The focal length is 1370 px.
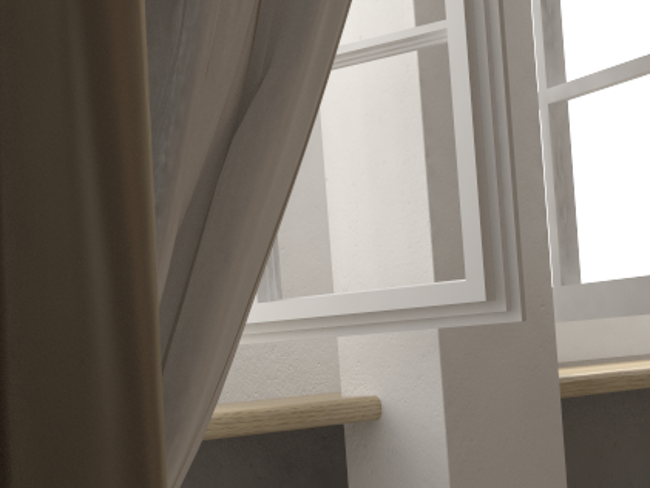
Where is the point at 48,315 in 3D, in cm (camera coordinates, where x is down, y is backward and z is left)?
(5, -87, 17)

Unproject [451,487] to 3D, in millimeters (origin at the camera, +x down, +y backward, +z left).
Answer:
(291, -1623, -152)

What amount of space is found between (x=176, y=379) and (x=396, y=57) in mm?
789

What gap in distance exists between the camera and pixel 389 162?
1705 millimetres

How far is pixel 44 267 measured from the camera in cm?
87

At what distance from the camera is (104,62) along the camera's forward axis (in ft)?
2.83

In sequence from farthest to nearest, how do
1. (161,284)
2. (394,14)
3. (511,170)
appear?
(394,14), (511,170), (161,284)

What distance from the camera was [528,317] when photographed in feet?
5.67

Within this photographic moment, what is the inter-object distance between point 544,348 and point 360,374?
237mm

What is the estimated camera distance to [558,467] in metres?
1.73

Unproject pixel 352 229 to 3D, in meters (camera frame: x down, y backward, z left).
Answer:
(-0.02, -1.77, -0.04)

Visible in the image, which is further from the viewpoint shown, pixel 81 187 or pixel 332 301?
pixel 332 301

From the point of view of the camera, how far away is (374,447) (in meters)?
1.74

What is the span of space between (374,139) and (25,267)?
2.96 feet

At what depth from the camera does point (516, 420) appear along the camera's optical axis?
5.57ft

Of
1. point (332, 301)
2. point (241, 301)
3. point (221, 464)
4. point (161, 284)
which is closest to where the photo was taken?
point (161, 284)

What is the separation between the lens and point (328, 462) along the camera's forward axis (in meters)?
1.97

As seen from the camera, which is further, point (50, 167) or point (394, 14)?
point (394, 14)

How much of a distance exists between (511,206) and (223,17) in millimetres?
507

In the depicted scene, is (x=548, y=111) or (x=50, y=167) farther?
(x=548, y=111)

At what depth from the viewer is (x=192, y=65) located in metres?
1.02

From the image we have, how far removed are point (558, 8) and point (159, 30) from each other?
1067 mm

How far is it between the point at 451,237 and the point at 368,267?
0.13 metres
